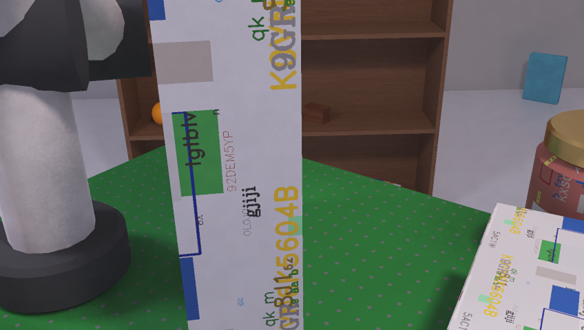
[request] Give me the depth of point 481,200. Report lengths in cm. Digits only.
[reply] 170.2
[request] Tell me how much more distant point 557,203 is than point 248,254. Report lengths in cm. Digits only.
[reply] 6.6
[request] From this vantage point, how far off is point 289,248 (cm)? Digits only.
[reply] 26.3
[request] Which of point 143,64 and point 66,188 is at the front, depth-wise?
[reply] point 66,188
[request] how far away is point 466,164 from the camera in this shot
Report lengths in cm. Digits only.
[reply] 193.0
